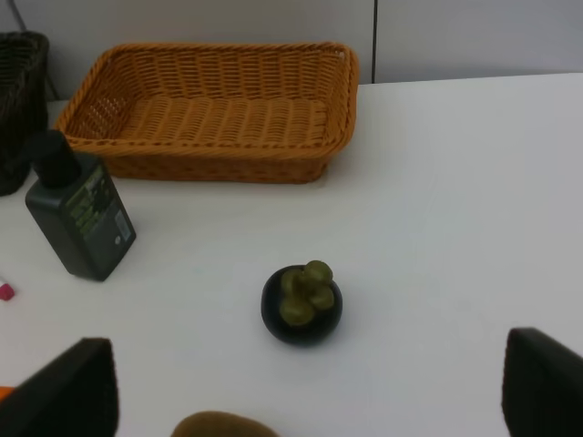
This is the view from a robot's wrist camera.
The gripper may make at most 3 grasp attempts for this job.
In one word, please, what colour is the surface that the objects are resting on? White
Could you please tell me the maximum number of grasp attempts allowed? The gripper may make at most 3 grasp attempts.
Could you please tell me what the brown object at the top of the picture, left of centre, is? A wicker basket
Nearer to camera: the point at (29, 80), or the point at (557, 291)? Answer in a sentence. The point at (557, 291) is nearer the lens.
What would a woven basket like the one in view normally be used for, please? Holding or carrying things
